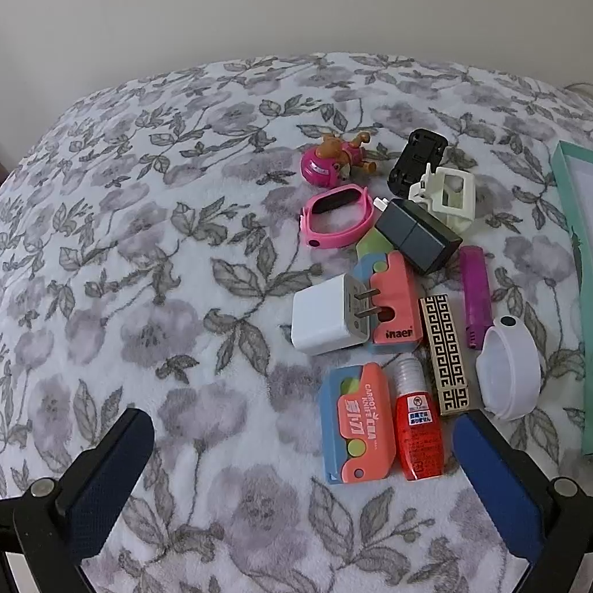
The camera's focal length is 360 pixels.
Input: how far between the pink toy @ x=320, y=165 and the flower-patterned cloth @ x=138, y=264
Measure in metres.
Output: 0.185 metres
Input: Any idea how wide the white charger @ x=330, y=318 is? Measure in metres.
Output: 0.051 metres
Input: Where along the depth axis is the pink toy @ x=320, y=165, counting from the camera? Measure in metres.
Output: 0.271 metres
